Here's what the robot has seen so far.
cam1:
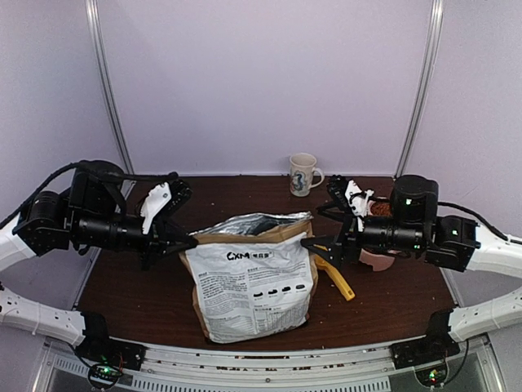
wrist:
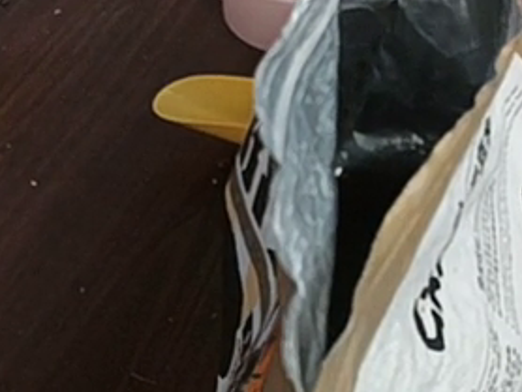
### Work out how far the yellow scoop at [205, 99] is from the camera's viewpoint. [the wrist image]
It's roughly 18.2 in from the lens.

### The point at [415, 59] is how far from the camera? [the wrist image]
Maybe 6.6 in.

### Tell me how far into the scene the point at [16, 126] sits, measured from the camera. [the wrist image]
Maybe 21.1 in.

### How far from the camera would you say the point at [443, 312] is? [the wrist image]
Its depth is about 5.8 in.

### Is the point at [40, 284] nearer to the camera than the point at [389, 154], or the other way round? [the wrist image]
The point at [389, 154] is in front.

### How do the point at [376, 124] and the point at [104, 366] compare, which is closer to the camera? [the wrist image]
Going with the point at [376, 124].

